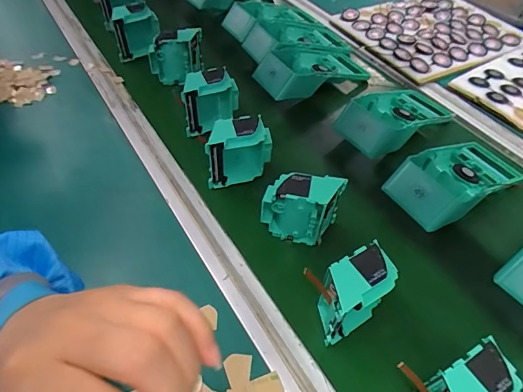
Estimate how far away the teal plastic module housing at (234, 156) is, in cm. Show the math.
Opposite edges: (240, 116), (240, 183)
Physical size ≈ 8.1 cm
Apparent size = 183 - 116 = 67 px
Focal length ≈ 380 px
Depth = focal length × physical size / apparent size = 380 × 8.1 / 67 = 45.9 cm
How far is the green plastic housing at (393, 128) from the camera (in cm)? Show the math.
Opposite edges: (334, 126), (452, 113)
Physical size ≈ 16.7 cm
Apparent size = √((452 - 334)² + (126 - 113)²) = 119 px
Depth = focal length × physical size / apparent size = 380 × 16.7 / 119 = 53.3 cm
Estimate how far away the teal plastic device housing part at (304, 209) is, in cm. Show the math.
Opposite edges: (260, 208), (337, 208)
Physical size ≈ 8.2 cm
Apparent size = 337 - 260 = 77 px
Depth = focal length × physical size / apparent size = 380 × 8.2 / 77 = 40.5 cm
